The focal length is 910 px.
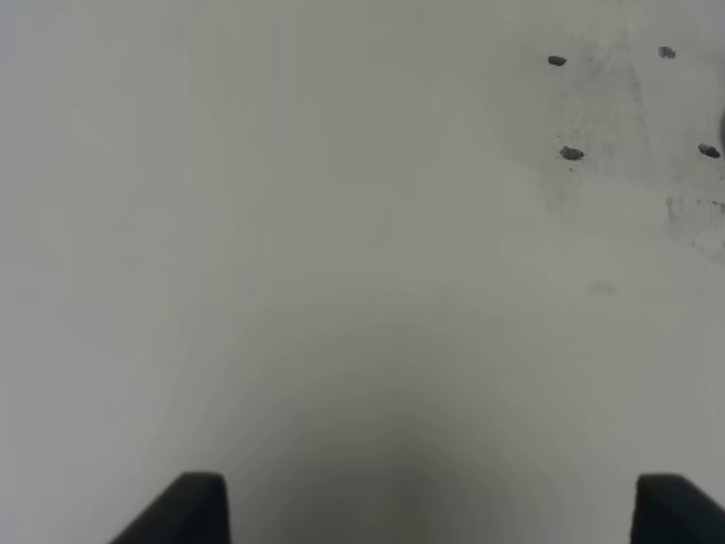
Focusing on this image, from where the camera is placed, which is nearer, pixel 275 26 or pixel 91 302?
pixel 91 302

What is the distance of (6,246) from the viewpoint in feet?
1.299

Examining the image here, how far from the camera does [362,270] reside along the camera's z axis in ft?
1.312

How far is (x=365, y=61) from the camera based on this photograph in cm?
47.1

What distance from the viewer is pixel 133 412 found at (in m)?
0.357

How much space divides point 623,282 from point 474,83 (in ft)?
0.433

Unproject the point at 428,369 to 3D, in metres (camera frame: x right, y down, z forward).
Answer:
(0.027, 0.040, 0.375)

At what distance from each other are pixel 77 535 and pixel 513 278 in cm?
20.3

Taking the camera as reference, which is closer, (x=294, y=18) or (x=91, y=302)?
(x=91, y=302)

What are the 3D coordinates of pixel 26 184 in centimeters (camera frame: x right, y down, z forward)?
(-14.8, -3.9, 41.5)

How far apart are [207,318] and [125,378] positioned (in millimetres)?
40

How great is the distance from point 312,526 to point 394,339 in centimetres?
8.5

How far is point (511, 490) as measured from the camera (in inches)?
13.71

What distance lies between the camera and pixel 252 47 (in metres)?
0.471

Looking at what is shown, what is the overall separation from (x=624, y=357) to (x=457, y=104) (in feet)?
0.508

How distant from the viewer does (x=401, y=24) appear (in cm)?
48.7

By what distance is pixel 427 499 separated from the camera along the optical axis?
1.130ft

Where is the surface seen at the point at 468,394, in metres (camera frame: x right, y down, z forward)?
(0.043, 0.050, 0.370)

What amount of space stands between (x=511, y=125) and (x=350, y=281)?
12.4cm

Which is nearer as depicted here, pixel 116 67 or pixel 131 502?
pixel 131 502

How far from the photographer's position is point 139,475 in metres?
0.343
